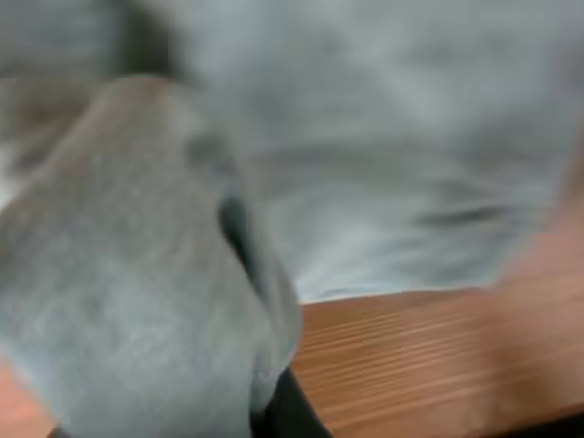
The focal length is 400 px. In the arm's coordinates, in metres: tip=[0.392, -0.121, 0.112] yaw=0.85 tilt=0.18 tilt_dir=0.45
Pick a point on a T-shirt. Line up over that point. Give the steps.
T-shirt: pixel (344, 145)
Spot straight below the gripper: (205, 169)
Error right in the image ≈ 0.071 m
Error up in the image ≈ 0.010 m
Image right, in the arm's axes = (cos(yaw), sin(yaw)) = (cos(0.85), sin(0.85)) = (0.660, 0.751)
Image up, in the arm's axes = (-sin(yaw), cos(yaw)) = (-0.751, 0.660)
Move = error right * image right + error up * image up = 0.071 * (0.660, 0.751) + 0.010 * (-0.751, 0.660) = (0.039, 0.060) m
New position = tip + move = (0.392, -0.121) + (0.039, 0.060) = (0.431, -0.061) m
Length of the move = sqrt(0.039^2 + 0.060^2) = 0.072 m
Lined up before the move (within 0.02 m)? 0.072 >= 0.02, so no
